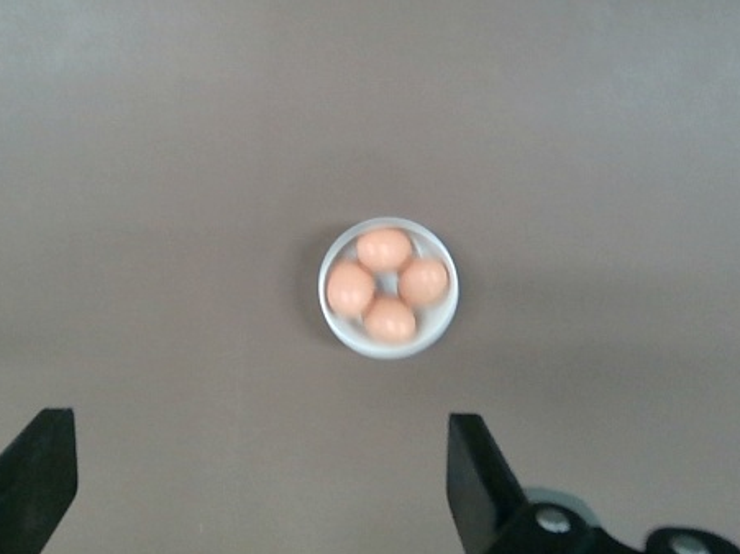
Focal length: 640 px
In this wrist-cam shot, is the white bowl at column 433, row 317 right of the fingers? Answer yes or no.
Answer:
Yes
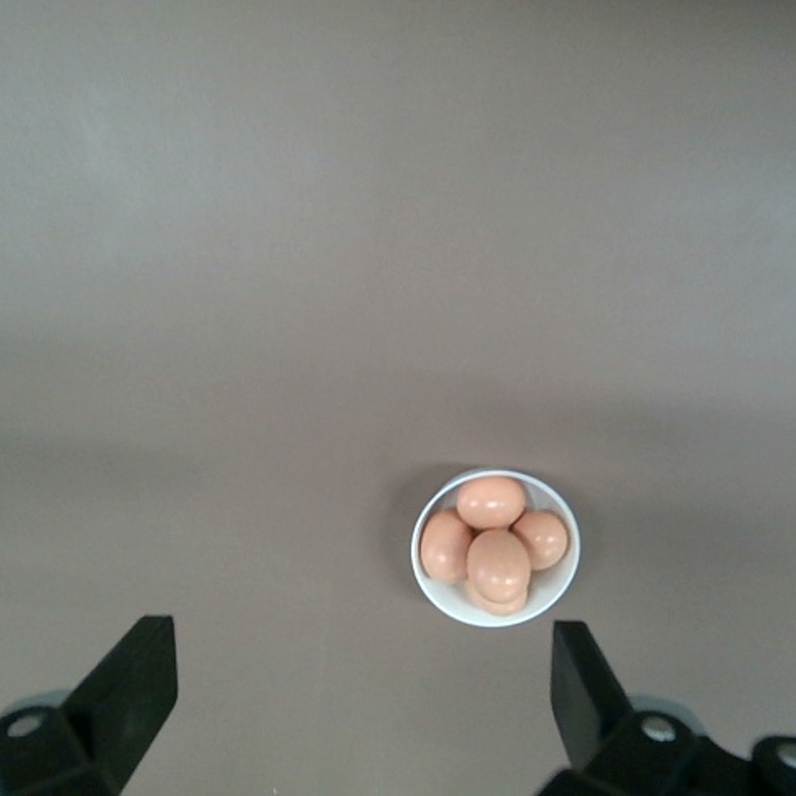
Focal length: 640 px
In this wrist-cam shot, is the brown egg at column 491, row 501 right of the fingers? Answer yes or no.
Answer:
Yes
